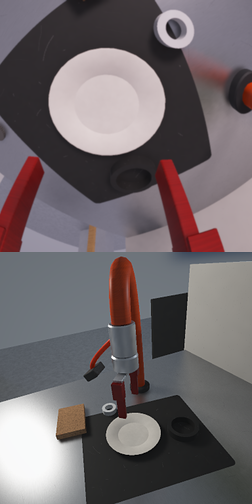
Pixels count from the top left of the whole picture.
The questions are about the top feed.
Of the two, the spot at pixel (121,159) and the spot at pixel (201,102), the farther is the spot at pixel (121,159).
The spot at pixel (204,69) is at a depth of 0.215 m.
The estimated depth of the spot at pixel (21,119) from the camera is 0.233 m.
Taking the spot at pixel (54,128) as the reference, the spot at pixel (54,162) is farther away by 0.043 m.
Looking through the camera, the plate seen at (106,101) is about 0.228 m away.
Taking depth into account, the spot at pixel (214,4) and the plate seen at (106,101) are 0.247 m apart.
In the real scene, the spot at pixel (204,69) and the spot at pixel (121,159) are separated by 0.227 m, point to point.
